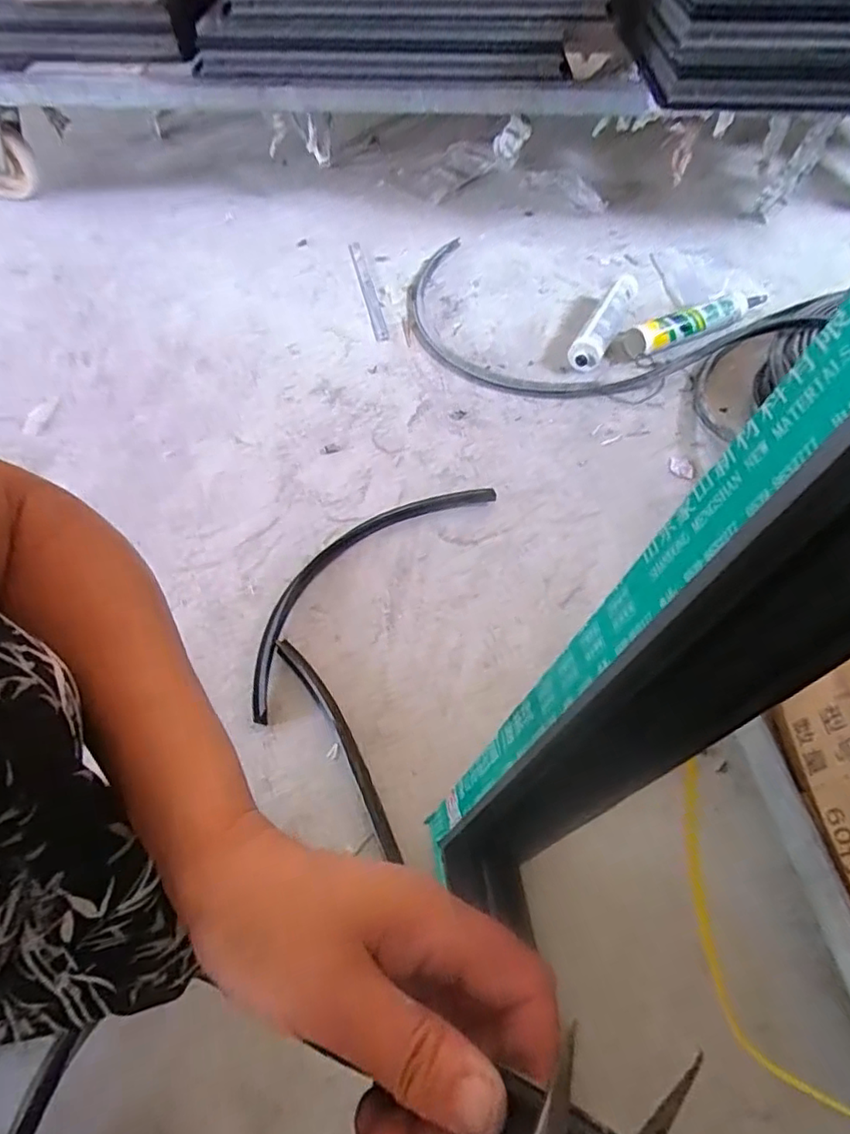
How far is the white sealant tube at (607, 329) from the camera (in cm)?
97.1
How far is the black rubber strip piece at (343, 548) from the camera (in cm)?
70.2
